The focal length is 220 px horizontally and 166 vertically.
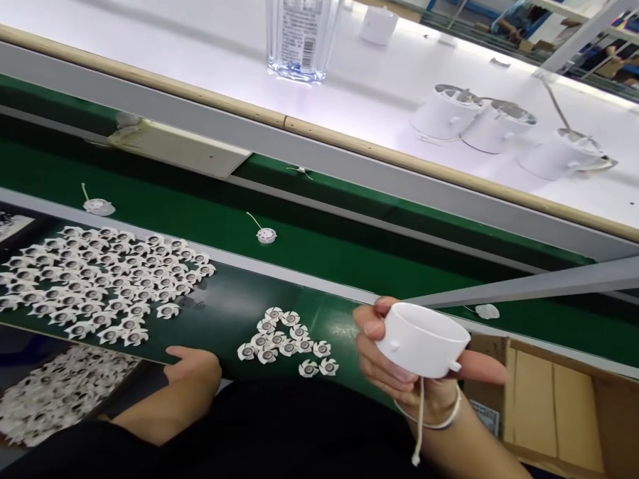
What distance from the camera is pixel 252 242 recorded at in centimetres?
67.5

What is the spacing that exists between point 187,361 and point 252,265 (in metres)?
0.296

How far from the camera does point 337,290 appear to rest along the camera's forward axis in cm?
60.0

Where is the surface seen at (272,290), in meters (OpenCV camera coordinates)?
(-0.124, 0.175, 0.577)

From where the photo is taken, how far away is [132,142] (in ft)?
2.326

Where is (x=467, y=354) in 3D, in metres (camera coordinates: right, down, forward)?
(0.091, 0.095, 0.135)

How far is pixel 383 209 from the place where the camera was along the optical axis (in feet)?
2.412

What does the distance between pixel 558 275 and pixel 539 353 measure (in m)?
0.443

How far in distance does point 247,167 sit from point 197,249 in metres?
0.402

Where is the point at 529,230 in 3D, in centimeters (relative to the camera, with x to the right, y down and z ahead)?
(22.1, -1.3, 23.1)

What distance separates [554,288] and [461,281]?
562mm

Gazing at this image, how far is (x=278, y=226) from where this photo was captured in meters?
0.688

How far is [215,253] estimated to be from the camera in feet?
1.904

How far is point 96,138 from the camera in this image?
659 mm

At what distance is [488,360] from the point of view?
129mm

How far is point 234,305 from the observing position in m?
0.541

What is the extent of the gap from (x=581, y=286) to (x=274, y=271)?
0.562m

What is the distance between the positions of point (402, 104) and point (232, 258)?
54.1 cm
